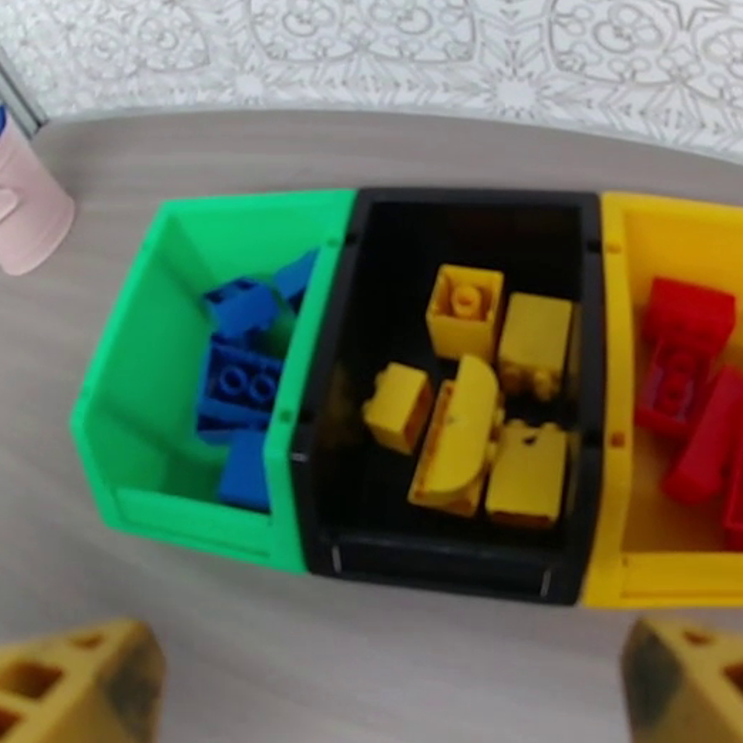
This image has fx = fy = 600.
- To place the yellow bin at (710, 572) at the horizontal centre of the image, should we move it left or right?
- Left
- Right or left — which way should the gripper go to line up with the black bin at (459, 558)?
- Right
